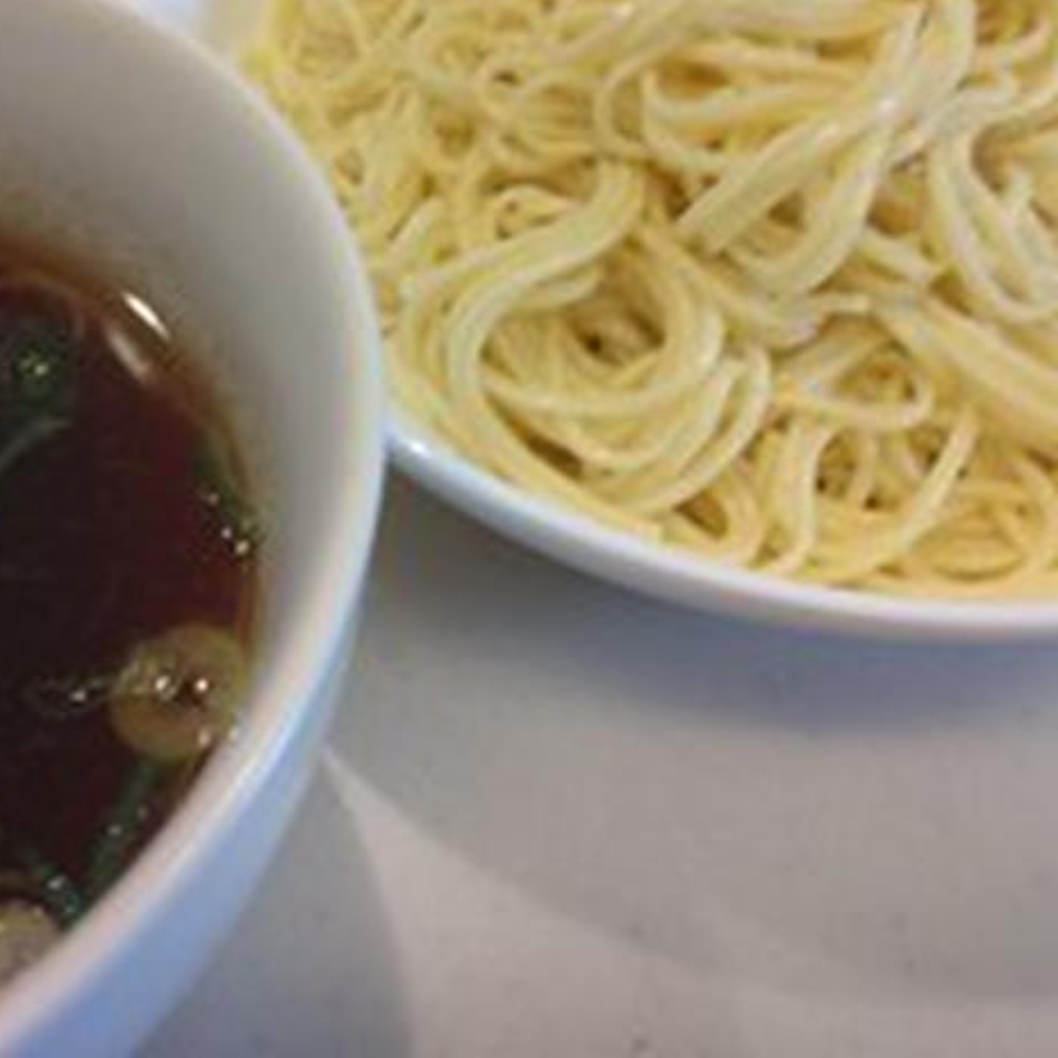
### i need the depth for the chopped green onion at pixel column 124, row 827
I'd say 30.6 centimeters.

